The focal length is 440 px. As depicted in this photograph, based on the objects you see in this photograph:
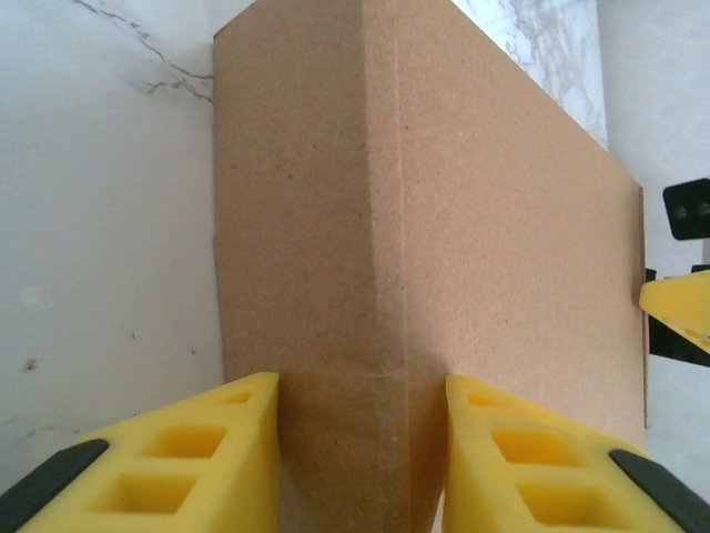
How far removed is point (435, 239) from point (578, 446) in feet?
0.15

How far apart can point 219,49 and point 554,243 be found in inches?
4.76

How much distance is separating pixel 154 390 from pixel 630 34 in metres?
0.81

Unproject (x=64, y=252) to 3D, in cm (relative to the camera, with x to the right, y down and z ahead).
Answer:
(-5.4, -0.2, 8.1)

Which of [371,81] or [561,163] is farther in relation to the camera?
[561,163]

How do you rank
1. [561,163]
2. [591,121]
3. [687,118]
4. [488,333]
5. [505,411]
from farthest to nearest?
[687,118], [591,121], [561,163], [488,333], [505,411]

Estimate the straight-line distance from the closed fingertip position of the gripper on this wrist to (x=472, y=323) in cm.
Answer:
3.3

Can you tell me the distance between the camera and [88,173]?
8.5 cm

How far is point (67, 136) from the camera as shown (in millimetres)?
82

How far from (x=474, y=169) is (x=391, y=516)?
0.08 m

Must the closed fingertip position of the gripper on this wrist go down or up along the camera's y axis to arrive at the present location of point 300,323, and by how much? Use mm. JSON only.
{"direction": "up", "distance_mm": 18}

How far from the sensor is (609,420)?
0.20 meters

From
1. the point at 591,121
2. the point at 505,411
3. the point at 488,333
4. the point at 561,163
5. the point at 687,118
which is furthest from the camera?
the point at 687,118

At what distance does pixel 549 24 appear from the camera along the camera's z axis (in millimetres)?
393

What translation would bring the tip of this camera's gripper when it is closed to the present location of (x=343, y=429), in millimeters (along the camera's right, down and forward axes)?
(-3, 1, -15)

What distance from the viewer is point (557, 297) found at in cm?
15.2

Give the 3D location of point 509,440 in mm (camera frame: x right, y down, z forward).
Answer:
(26, 29, 71)

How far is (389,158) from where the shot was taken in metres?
0.08

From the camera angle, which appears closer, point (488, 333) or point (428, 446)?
point (428, 446)

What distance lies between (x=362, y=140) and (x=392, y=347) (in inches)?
1.46

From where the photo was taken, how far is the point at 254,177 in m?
0.10

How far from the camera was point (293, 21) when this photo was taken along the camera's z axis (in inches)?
3.50

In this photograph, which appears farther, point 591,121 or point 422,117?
point 591,121

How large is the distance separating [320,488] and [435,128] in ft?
0.26

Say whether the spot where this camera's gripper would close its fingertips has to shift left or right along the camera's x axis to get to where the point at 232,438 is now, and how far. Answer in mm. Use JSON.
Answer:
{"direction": "left", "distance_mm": 20}

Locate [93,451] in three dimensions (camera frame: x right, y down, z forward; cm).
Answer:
(-3.8, 2.7, 6.2)

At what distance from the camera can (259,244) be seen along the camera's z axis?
95 mm
